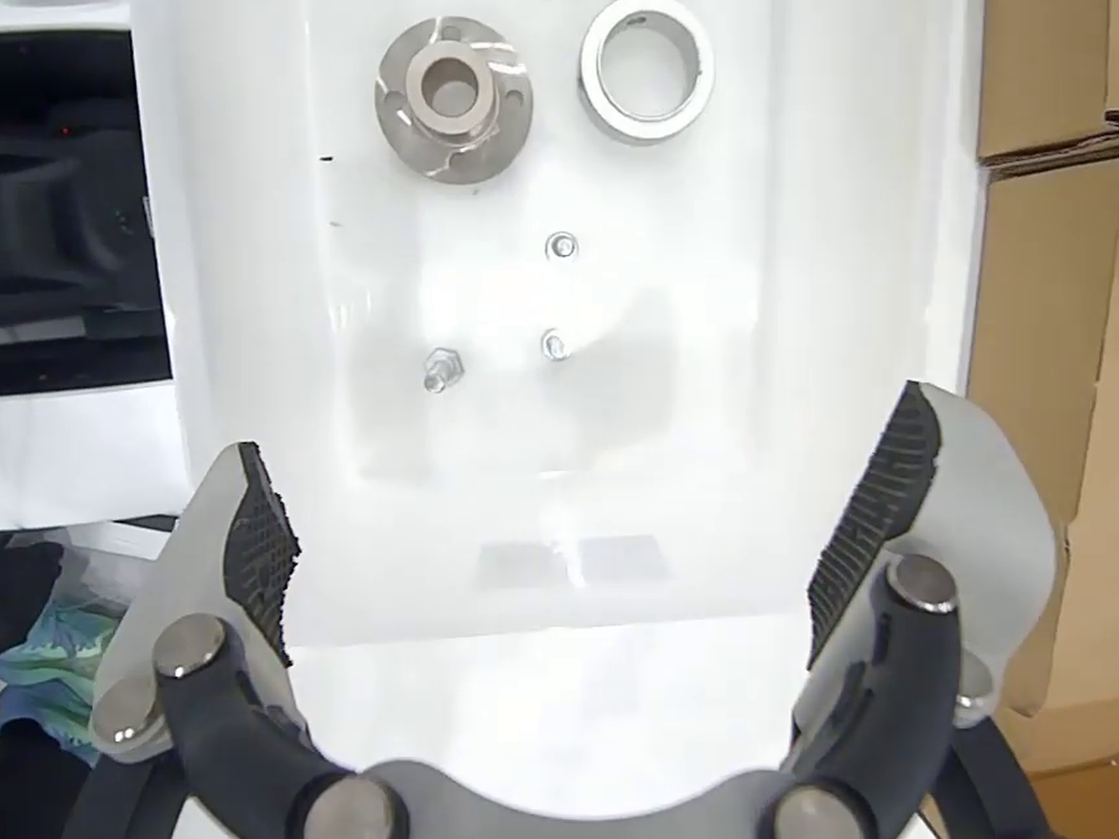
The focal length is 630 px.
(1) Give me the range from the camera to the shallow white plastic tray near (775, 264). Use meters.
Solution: Around 0.254 m.
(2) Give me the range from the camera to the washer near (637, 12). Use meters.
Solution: Around 0.217 m.
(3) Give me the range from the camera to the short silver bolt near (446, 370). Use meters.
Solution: Around 0.250 m.
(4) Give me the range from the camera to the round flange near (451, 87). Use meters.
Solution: Around 0.211 m.
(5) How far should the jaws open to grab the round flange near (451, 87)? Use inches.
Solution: About 2.1 in across.
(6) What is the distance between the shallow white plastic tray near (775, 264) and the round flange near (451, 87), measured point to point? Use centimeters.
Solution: About 14.0 cm.
